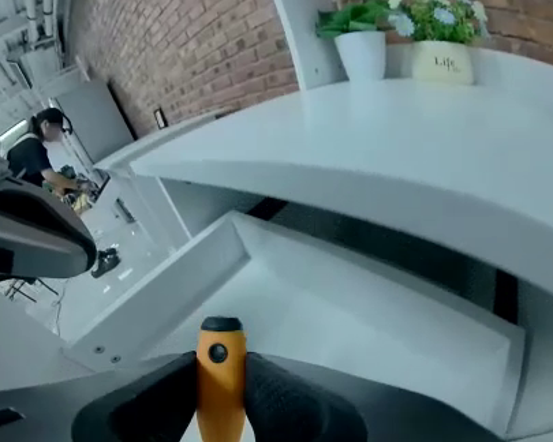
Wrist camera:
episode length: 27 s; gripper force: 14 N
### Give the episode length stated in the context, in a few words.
27 s

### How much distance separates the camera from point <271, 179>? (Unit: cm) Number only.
8.3

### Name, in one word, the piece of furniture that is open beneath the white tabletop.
drawer

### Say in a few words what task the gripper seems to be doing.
putting an item in a drawer

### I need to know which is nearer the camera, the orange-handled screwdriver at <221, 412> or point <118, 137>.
orange-handled screwdriver at <221, 412>

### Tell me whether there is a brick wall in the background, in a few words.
yes, there is

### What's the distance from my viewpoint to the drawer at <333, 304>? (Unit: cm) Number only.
23.3

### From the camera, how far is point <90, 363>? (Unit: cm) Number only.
14.5

